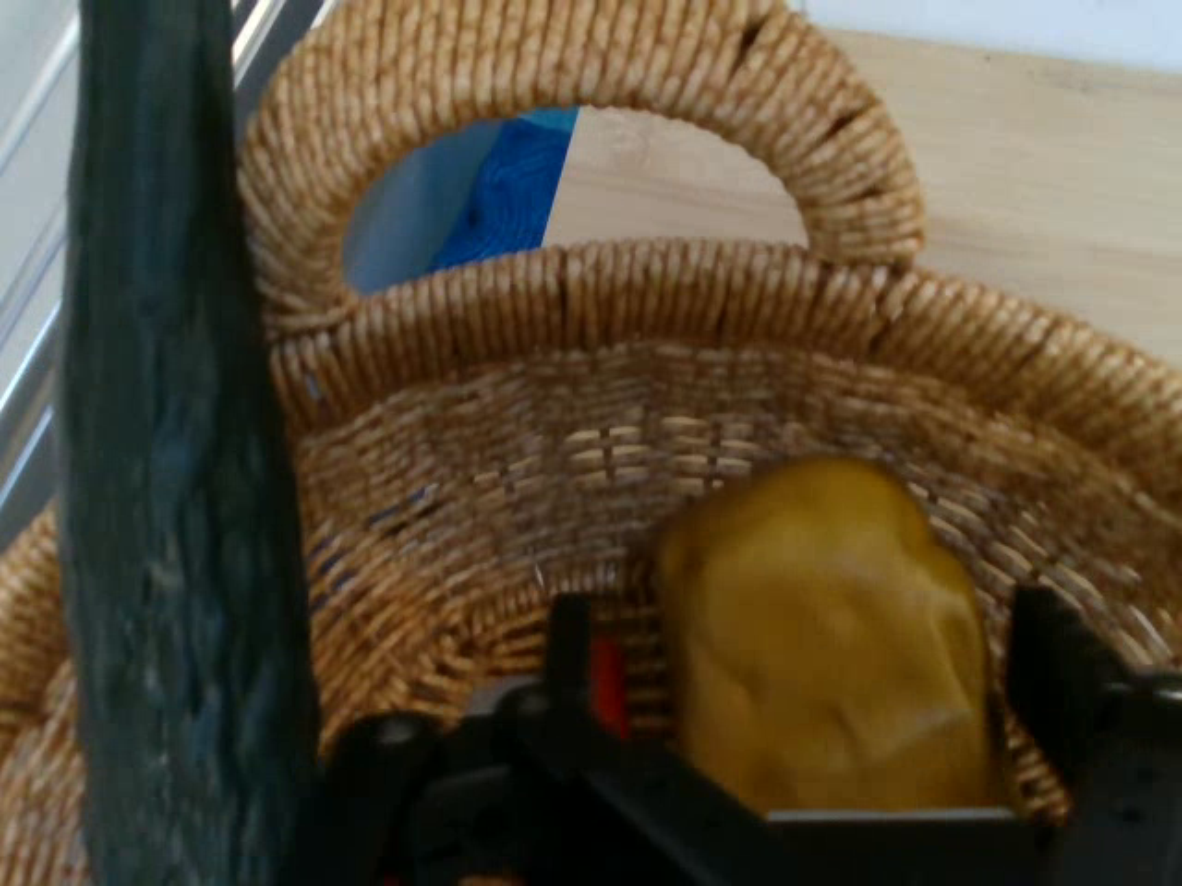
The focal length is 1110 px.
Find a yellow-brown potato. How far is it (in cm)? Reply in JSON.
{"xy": [820, 635], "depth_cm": 17.7}
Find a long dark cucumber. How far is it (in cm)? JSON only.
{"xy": [174, 517], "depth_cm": 15.4}
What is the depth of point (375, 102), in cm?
14.8
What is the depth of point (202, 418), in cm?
15.5
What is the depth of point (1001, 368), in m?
0.172
